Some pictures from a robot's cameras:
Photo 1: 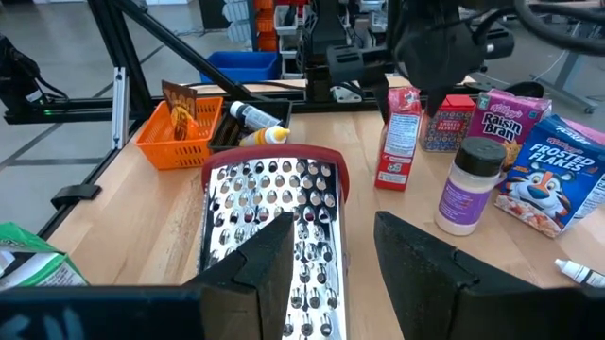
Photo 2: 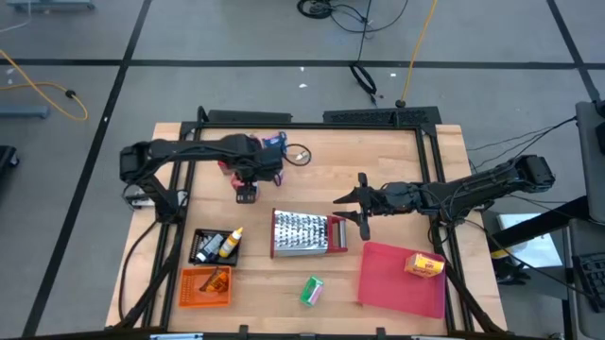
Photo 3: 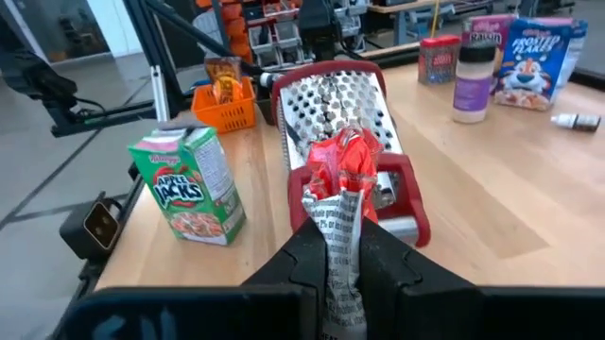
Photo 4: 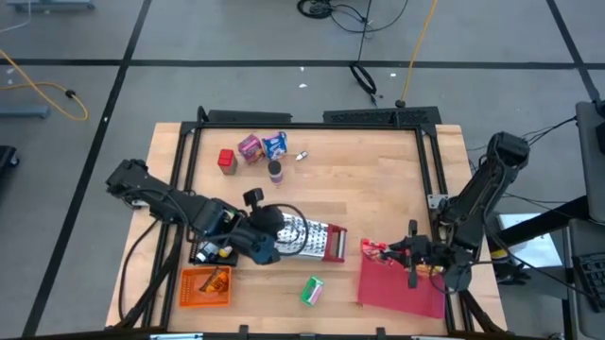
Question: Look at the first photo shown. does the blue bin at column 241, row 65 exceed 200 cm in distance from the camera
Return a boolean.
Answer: True

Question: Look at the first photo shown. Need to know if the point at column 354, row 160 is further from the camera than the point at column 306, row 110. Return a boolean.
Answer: False

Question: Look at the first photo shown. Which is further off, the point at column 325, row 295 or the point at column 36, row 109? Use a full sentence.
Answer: Ranking the point at column 325, row 295 and the point at column 36, row 109 by depth, the farther comes out as the point at column 36, row 109.

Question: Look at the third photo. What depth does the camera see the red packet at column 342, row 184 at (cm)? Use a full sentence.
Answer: The scene depth at the red packet at column 342, row 184 is 9.4 cm.

